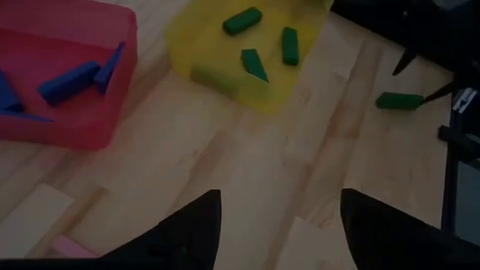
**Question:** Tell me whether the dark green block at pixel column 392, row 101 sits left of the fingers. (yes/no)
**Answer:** No.

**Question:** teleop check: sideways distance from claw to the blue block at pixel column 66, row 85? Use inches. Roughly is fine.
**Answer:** Left by 10in.

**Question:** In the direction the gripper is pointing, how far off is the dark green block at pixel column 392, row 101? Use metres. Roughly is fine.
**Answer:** Around 0.36m.

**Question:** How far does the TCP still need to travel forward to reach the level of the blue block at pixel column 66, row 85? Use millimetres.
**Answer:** Around 249mm.

